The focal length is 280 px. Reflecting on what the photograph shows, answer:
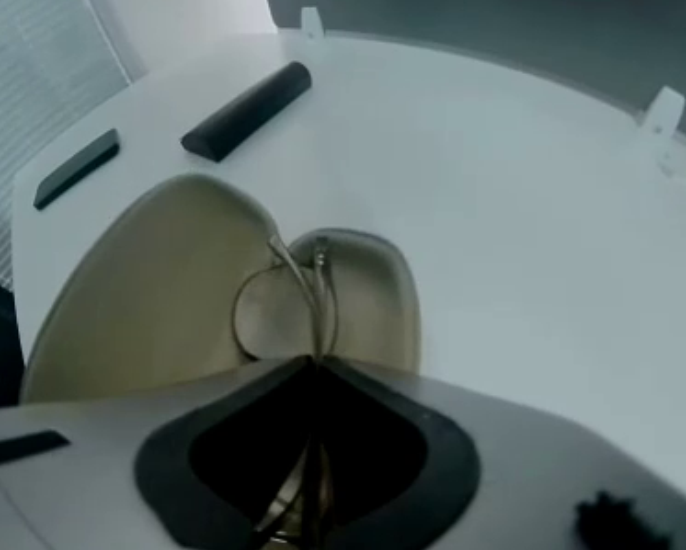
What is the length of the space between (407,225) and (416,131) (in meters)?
0.108

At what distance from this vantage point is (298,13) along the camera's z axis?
0.350 metres

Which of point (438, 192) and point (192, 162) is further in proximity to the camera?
point (192, 162)

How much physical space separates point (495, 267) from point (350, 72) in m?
0.296

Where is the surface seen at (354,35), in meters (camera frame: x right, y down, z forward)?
(0.026, -0.383, 0.347)

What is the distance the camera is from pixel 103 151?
10.21 inches

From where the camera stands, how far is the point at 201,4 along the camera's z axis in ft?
1.367

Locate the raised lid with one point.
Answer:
(124, 302)

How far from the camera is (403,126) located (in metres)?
0.233

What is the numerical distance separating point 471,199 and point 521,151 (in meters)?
0.082

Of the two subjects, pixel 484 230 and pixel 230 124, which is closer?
pixel 484 230

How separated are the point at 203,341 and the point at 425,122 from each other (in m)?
0.254

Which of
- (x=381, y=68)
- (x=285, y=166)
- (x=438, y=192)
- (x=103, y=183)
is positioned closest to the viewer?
(x=438, y=192)

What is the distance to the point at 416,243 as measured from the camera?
0.580 feet

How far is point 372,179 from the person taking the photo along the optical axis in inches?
8.10

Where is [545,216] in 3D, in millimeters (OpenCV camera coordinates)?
(147, -37, 176)

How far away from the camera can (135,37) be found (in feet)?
1.210

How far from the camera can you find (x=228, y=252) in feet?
0.471

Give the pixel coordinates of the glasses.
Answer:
(278, 309)
